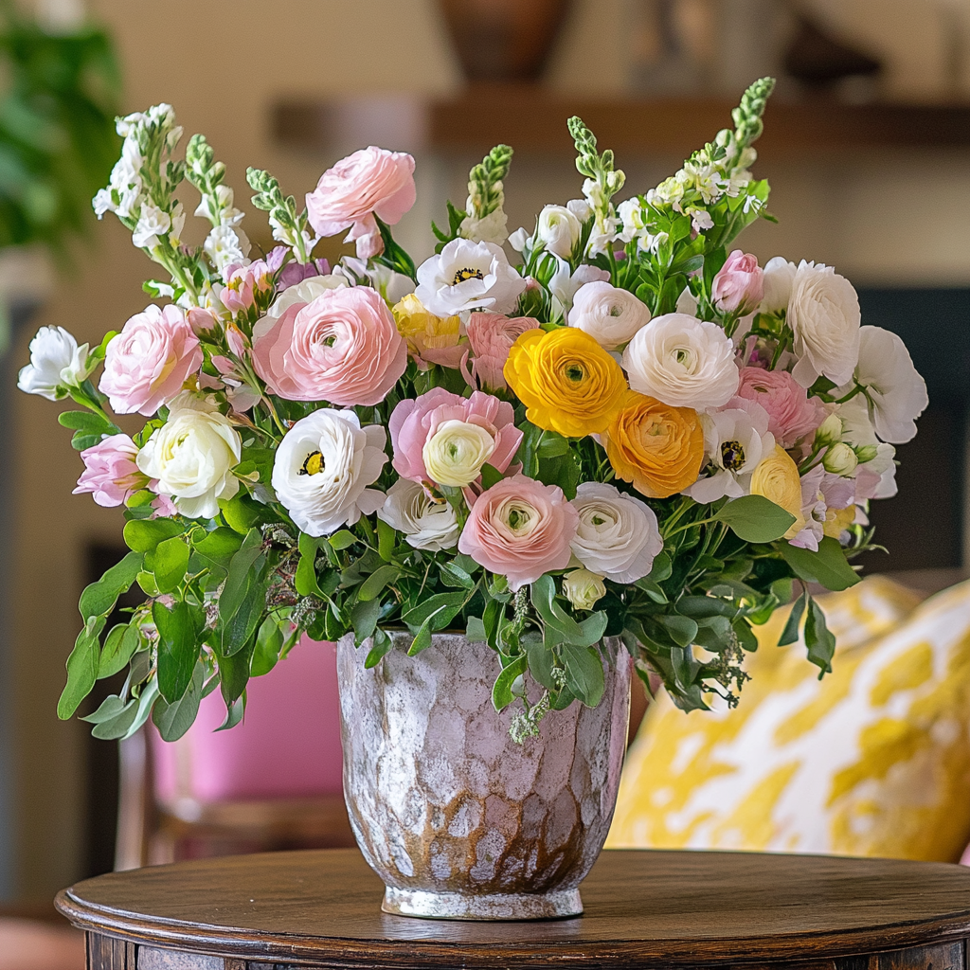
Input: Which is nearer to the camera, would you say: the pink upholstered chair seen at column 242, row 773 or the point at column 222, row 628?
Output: The point at column 222, row 628.
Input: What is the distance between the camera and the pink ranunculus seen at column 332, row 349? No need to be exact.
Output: 114 cm.
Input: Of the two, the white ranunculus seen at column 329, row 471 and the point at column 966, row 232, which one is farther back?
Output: The point at column 966, row 232.
